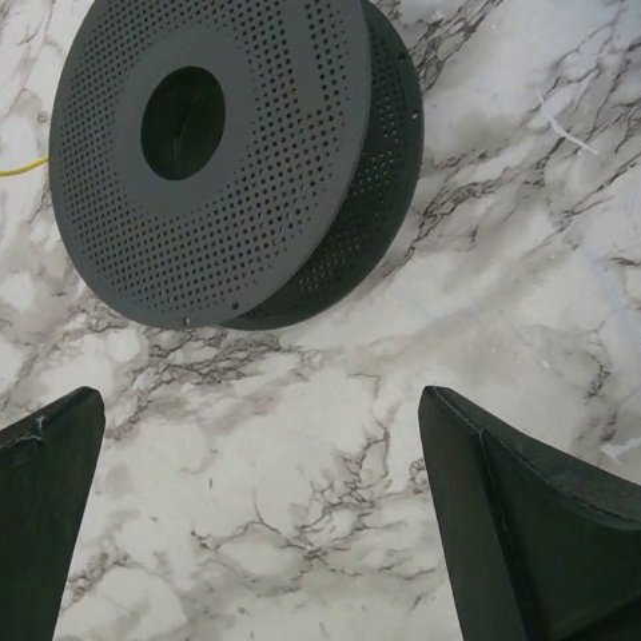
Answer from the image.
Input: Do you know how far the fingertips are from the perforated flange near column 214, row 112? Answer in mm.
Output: about 191 mm
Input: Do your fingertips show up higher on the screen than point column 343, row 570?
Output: yes
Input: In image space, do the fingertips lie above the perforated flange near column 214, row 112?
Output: no
